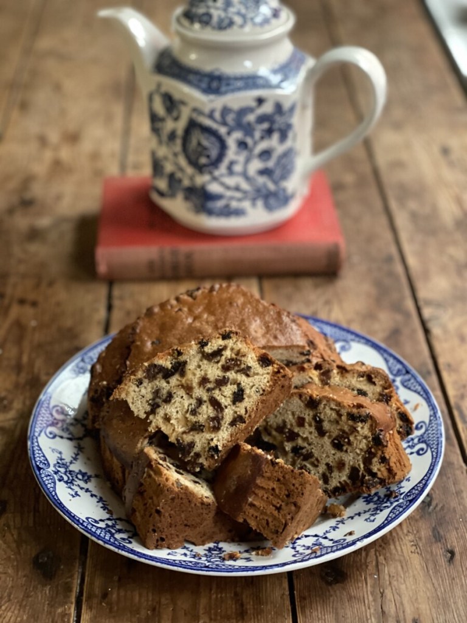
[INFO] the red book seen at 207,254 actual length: 20.8 cm
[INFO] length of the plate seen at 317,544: 24.7 cm
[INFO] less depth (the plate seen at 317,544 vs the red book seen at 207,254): the plate
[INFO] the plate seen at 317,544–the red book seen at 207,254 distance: 37.4 cm
